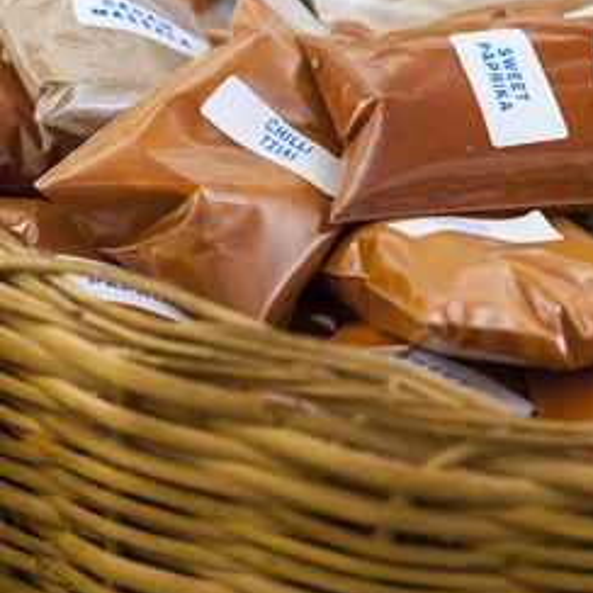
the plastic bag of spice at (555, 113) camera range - 86.7 centimetres
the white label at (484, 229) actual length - 5.4 centimetres
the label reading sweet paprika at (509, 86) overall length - 4.1 centimetres
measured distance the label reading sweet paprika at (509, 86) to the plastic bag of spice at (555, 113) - 1.7 centimetres
